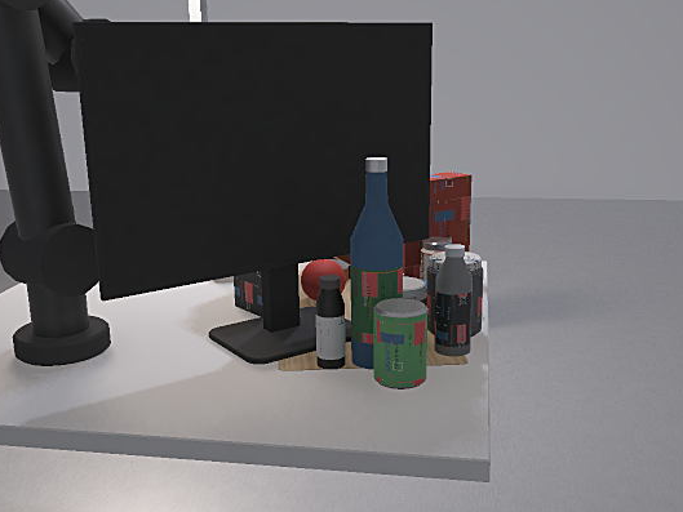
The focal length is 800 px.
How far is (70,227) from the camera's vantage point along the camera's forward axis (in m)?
1.17

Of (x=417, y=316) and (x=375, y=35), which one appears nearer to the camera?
(x=417, y=316)

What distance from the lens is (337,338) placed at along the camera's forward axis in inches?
45.43

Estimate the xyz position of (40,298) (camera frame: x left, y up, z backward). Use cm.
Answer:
(45.0, -6.4, -119.5)

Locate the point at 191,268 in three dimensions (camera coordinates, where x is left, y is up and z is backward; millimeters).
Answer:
(219, -19, -1172)

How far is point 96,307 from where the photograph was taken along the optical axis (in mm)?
1463

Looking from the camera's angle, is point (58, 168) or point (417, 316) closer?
point (417, 316)

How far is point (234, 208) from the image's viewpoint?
119.3 cm

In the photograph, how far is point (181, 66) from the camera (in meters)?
1.10

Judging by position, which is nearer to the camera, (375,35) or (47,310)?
(47,310)

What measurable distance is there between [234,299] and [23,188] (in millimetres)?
468

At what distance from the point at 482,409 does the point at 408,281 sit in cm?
27.7

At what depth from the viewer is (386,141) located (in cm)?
133.4

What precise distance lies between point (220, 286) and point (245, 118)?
49.2cm

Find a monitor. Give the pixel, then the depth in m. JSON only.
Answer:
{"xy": [248, 155], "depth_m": 1.190}

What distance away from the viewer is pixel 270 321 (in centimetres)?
128.5

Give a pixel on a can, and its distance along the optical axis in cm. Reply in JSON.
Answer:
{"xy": [400, 343], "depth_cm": 107.3}

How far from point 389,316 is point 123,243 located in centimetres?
37.9

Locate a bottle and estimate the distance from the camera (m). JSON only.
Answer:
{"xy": [329, 324], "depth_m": 1.146}

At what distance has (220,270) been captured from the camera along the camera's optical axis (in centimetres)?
120.0
